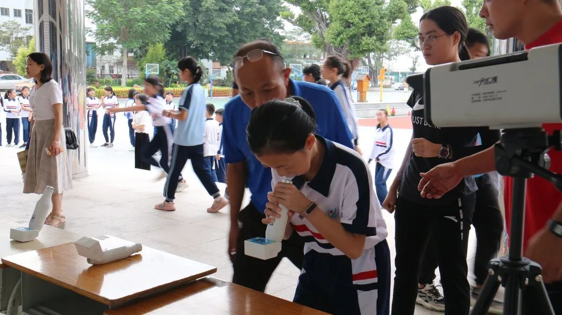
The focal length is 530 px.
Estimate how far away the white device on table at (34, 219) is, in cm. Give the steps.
Opposite edges: (53, 188), (10, 239)
Physical size ≈ 28.9 cm
Apparent size = √((53 − 10)² + (239 − 188)²) = 67 px
Distance = focal length × physical size / apparent size = 530 × 28.9 / 67 = 228.6 cm
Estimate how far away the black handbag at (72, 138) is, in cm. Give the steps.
Opposite edges: (69, 127), (73, 149)
Physical size ≈ 19.4 cm
Apparent size = √((73 − 69)² + (149 − 127)²) = 22 px
Distance = focal length × physical size / apparent size = 530 × 19.4 / 22 = 467.4 cm
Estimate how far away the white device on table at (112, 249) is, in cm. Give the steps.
Opposite edges: (77, 251), (142, 247)
Physical size ≈ 22.3 cm
Apparent size = √((142 − 77)² + (251 − 247)²) = 65 px
Distance = focal length × physical size / apparent size = 530 × 22.3 / 65 = 181.8 cm
